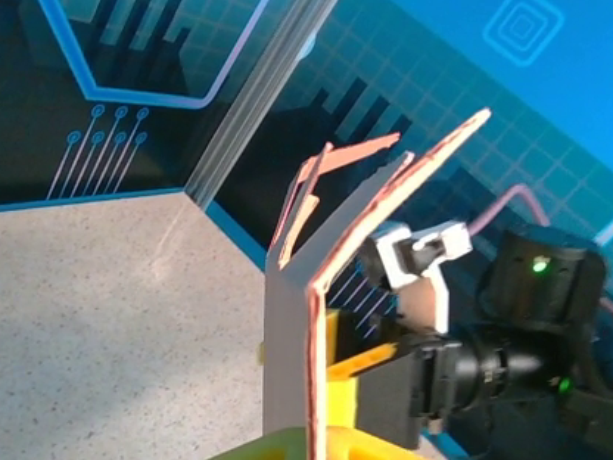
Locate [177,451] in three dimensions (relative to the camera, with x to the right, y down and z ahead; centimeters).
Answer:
(-12.1, 20.8, 53.0)

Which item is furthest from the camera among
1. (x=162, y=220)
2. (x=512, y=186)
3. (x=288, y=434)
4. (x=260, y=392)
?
(x=162, y=220)

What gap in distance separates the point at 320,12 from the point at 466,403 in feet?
2.049

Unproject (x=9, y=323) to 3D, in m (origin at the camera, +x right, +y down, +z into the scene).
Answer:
(-0.279, 0.088, 0.535)

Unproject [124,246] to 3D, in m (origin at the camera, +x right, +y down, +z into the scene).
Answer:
(-0.229, 0.022, 0.723)

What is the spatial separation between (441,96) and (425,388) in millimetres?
527

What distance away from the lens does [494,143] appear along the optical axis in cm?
74.1

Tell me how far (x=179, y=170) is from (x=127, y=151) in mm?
137

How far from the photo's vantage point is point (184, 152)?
0.882 metres

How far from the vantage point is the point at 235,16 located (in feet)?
2.475

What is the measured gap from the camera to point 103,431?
0.503 m

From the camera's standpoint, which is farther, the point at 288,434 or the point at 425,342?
the point at 425,342

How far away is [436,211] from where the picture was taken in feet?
2.591

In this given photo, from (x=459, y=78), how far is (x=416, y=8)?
11.2cm

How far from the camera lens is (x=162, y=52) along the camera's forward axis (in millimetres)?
701

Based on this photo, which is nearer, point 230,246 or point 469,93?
point 469,93

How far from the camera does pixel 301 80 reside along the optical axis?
864mm

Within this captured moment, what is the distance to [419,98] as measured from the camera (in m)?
0.781

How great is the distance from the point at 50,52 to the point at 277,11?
34.2cm

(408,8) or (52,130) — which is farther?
(408,8)

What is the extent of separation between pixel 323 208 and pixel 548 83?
353 millimetres

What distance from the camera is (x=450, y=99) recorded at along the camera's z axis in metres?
0.762

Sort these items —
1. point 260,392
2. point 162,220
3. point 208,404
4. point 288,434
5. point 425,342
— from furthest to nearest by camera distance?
1. point 162,220
2. point 260,392
3. point 208,404
4. point 425,342
5. point 288,434
